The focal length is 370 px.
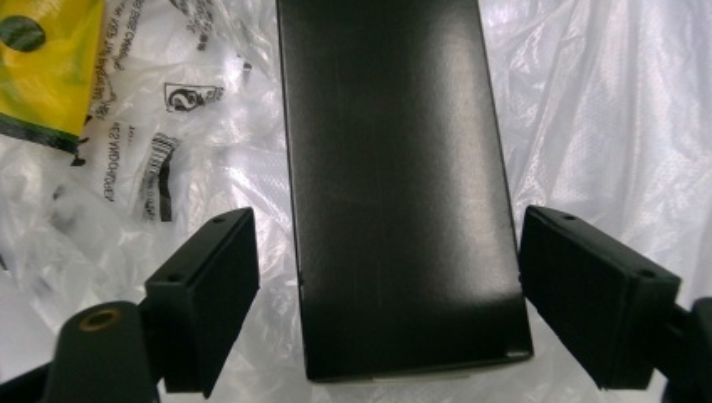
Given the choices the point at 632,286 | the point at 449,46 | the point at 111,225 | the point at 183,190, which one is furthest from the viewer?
the point at 183,190

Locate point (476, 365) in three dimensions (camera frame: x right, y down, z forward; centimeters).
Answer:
(2.5, 3.4, 7.5)

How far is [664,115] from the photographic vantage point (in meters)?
0.131

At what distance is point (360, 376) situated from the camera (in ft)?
0.245

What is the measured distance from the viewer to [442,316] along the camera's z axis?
7.5cm

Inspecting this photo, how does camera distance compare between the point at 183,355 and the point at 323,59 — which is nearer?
the point at 183,355

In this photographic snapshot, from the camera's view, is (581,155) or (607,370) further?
(581,155)

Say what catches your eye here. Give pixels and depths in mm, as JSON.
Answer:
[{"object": "long black cardboard box", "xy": [395, 183], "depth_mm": 79}]

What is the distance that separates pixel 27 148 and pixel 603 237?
0.532 ft

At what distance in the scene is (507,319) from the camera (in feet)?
0.246

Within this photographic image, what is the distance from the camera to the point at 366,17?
85mm

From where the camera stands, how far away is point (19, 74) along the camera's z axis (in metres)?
0.120

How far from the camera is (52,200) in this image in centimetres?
11.5

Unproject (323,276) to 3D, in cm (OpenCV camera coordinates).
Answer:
(-0.7, 1.6, 7.7)

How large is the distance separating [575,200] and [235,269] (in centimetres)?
11.9

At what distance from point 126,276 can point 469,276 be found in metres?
0.097

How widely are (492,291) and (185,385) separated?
0.201ft

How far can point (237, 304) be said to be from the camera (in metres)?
0.080
